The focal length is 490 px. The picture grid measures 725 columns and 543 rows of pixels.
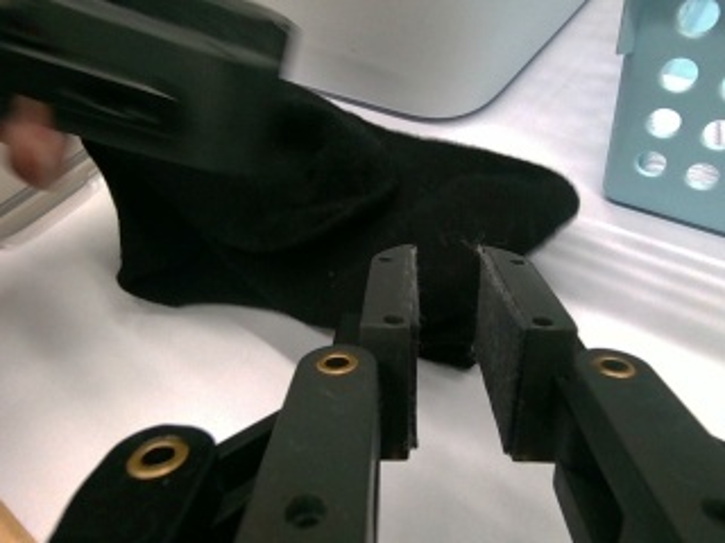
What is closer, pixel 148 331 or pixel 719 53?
pixel 719 53

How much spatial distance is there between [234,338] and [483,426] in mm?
85

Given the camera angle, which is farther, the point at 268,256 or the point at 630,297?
the point at 268,256

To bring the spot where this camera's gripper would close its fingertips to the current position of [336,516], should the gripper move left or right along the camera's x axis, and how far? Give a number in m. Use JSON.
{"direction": "left", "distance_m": 0.021}

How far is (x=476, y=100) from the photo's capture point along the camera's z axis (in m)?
0.21

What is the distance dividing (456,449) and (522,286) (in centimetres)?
6.6

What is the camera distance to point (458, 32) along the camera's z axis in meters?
0.18

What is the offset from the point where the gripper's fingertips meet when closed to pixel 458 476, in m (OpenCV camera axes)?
(0.006, 0.046, 0.014)

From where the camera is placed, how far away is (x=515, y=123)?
0.21 meters

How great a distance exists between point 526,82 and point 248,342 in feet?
0.56

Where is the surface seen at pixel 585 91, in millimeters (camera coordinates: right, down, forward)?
(101, -81, 213)

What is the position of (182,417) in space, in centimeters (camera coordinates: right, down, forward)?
(-5.3, 4.4, 15.2)

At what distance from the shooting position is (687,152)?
0.449ft

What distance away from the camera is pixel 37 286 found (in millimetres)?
201

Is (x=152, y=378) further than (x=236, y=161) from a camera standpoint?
Yes

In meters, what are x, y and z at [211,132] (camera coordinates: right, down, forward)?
(-0.029, -0.027, 0.098)

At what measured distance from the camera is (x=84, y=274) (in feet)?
0.65

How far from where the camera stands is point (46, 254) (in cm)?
21.1

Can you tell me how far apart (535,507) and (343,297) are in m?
0.08

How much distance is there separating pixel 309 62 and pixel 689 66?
6.42 inches

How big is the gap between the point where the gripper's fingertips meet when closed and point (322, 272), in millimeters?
64

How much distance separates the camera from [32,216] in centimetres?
22.7

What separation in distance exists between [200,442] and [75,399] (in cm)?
12.8

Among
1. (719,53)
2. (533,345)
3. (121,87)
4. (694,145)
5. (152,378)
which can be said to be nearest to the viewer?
(533,345)

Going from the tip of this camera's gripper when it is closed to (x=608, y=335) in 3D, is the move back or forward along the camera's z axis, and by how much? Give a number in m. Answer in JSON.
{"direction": "forward", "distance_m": 0.028}

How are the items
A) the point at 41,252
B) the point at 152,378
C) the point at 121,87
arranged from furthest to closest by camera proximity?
the point at 41,252, the point at 152,378, the point at 121,87

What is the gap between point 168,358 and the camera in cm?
16.7
